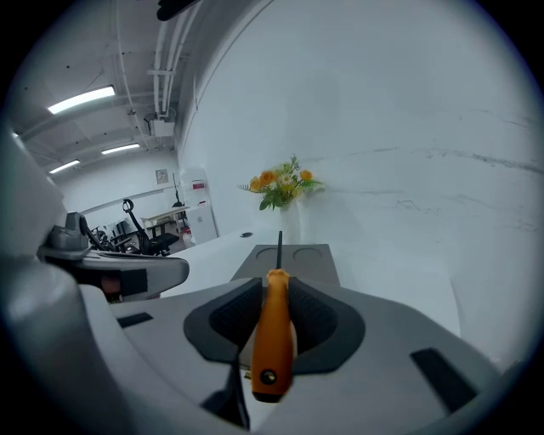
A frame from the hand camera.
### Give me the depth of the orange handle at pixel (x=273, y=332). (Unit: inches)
about 3.0 in

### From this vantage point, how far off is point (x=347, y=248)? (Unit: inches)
about 14.8 in

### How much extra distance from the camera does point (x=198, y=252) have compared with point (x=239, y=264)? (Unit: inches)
about 3.7 in

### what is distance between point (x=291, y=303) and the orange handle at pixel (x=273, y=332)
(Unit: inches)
about 1.1 in

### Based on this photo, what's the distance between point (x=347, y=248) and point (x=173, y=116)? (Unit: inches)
about 158.8 in

